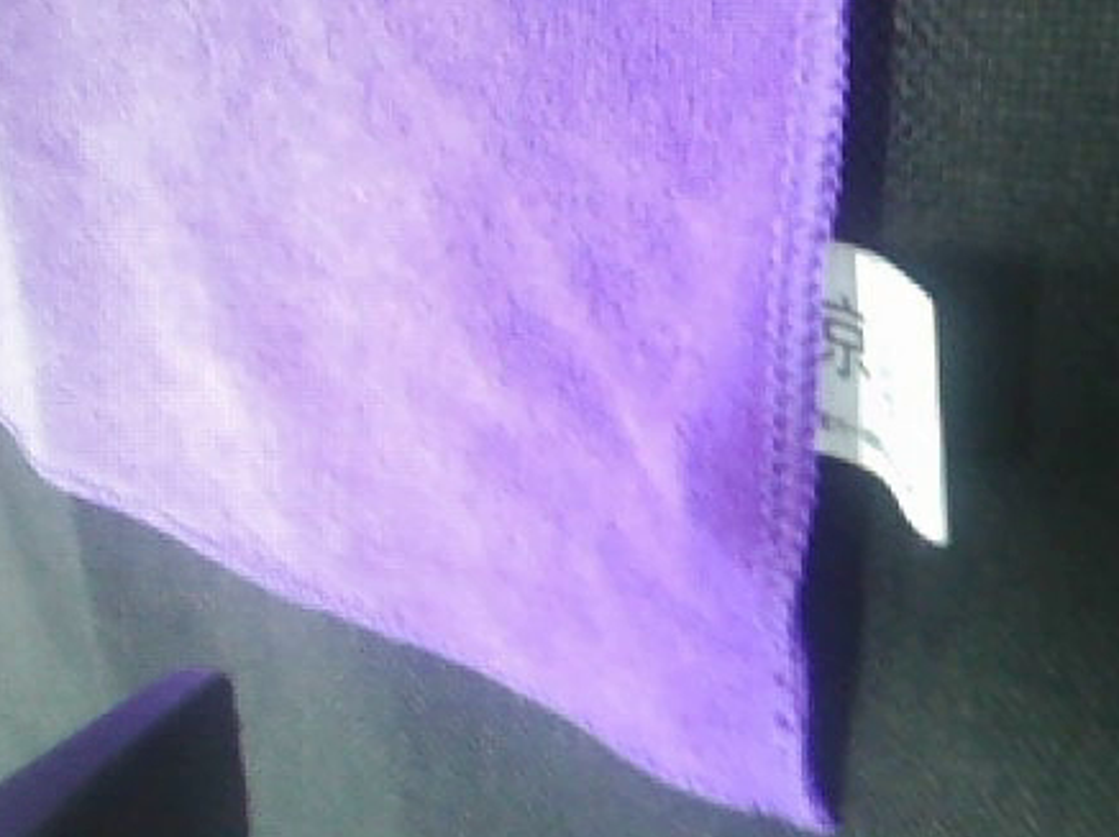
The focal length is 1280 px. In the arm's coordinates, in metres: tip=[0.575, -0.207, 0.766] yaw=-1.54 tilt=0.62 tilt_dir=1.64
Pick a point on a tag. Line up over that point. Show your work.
Tag: at (889, 392)
Spot straight below the gripper: (873, 615)
Gap right in the image ~ 0.001 m
Gap up in the image ~ 0.028 m
Image right, in the arm's axes = (cos(yaw), sin(yaw)) = (cos(-1.54), sin(-1.54)) = (0.031, -1.000)
Image up, in the arm's axes = (-sin(yaw), cos(yaw)) = (1.000, 0.031)
Move = gap right * image right + gap up * image up = 0.001 * (0.031, -1.000) + 0.028 * (1.000, 0.031) = (0.028, 0.000) m
Target = tip + move = (0.575, -0.207) + (0.028, 0.000) = (0.603, -0.207) m
Distance to move = sqrt(0.028**2 + 0.000**2) = 0.028 m
Lined up already (within 0.02 m)? 0.028 >= 0.02, so no
